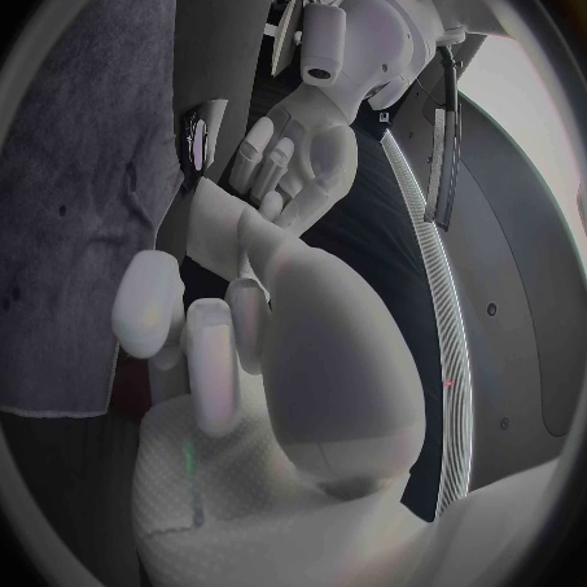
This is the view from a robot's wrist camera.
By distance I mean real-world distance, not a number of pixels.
Measured point to point, the spot at (x=359, y=122) and the spot at (x=386, y=237) are 164.0 cm apart.
Of the two, the spot at (x=329, y=244) and the spot at (x=375, y=235), the one nearest the camera is the spot at (x=329, y=244).
As the crow flies, the spot at (x=376, y=277) to the spot at (x=329, y=244) is 33.2 cm.
Weighing the spot at (x=364, y=176) against the spot at (x=386, y=237) for camera distance, the nearer is the spot at (x=386, y=237).
The spot at (x=376, y=277) lies at roughly 97.9 cm from the camera.
Looking through the camera, the spot at (x=359, y=122) is about 179.2 cm away.
The distance from the camera to the spot at (x=368, y=258) is 100.7 cm.
